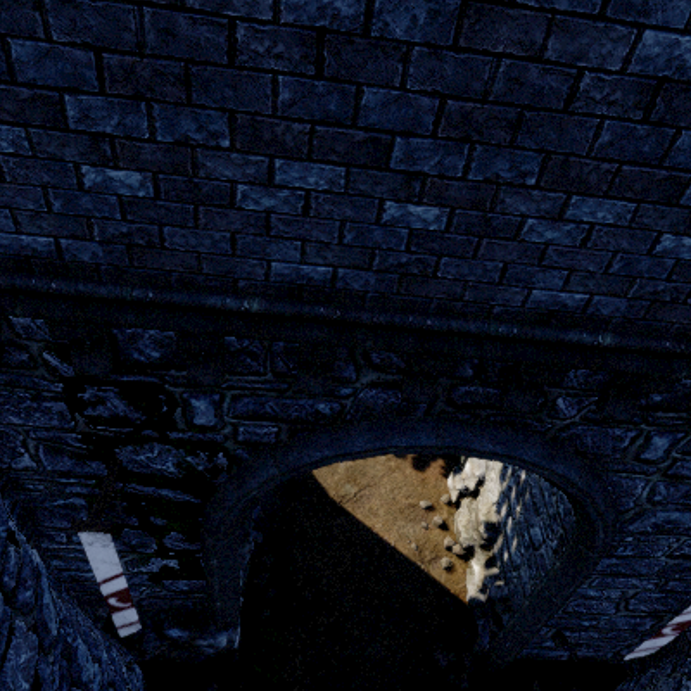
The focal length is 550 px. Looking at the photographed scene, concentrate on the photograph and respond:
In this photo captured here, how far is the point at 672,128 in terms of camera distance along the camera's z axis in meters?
3.14

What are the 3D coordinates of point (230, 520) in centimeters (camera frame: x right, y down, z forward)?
(-137, 209, 672)

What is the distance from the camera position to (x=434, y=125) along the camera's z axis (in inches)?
124

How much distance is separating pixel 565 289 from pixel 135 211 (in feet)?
9.87

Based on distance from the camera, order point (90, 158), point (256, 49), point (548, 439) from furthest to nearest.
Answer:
point (548, 439), point (90, 158), point (256, 49)

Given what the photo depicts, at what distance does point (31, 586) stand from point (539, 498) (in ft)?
24.0

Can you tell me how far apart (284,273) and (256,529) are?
9003 millimetres

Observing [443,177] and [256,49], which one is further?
[443,177]

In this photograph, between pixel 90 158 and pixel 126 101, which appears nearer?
pixel 126 101

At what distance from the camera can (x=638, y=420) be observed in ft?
18.8

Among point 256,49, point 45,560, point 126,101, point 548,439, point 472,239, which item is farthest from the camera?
point 45,560

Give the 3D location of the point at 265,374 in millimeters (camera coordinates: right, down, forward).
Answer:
(-763, 265, 5313)

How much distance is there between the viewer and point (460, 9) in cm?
274

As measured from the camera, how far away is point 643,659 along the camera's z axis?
10120 millimetres

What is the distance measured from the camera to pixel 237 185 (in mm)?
3436

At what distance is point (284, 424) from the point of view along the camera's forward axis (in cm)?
583

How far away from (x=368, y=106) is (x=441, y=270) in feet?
4.12

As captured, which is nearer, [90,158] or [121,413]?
[90,158]

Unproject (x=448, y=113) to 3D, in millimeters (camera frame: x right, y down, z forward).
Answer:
(589, -1331, 3100)

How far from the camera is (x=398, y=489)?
13.3m

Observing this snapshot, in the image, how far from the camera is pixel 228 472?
6451 millimetres

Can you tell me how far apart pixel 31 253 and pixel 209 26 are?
6.64ft

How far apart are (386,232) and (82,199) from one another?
196 centimetres
